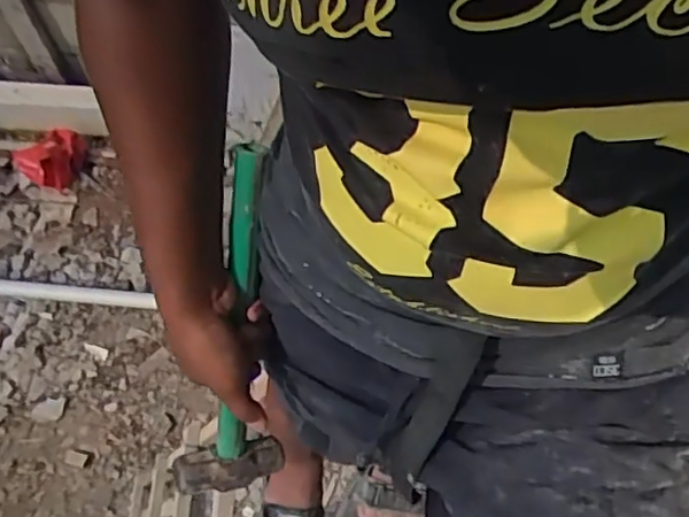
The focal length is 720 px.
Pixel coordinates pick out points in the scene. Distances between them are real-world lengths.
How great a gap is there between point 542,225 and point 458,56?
3.43 inches

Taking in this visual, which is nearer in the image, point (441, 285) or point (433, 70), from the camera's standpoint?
point (433, 70)

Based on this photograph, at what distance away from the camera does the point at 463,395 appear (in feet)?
1.45

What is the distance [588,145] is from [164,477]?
7.855ft

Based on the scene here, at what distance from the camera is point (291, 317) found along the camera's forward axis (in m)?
0.55

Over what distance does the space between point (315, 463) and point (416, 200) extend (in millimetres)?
896

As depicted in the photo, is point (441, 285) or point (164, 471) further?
point (164, 471)

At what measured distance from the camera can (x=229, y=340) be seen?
1.804 ft

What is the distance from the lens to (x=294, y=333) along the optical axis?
565mm

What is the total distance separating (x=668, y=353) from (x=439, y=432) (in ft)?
0.49

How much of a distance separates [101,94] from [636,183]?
0.34 metres

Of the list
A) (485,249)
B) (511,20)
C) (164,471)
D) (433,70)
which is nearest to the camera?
(511,20)

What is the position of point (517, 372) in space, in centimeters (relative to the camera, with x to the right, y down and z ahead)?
(11.1, 7.3, 45.4)

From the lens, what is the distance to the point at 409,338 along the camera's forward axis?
0.46 meters

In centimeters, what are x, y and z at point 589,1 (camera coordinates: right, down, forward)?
(7.8, -8.1, 23.1)

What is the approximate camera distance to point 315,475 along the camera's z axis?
114.6cm

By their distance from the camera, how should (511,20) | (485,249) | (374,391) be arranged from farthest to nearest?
(374,391) → (485,249) → (511,20)

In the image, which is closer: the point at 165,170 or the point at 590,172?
the point at 590,172

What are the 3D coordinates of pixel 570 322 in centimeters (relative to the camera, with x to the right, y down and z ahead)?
(11.5, 3.2, 36.1)

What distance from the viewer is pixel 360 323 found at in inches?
19.09

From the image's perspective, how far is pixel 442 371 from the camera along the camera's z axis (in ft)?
1.48

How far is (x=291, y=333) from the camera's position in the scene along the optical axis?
571 mm

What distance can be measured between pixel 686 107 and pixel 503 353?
22.8 centimetres
